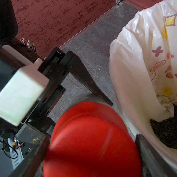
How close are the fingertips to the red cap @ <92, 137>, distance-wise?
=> 2.6 cm
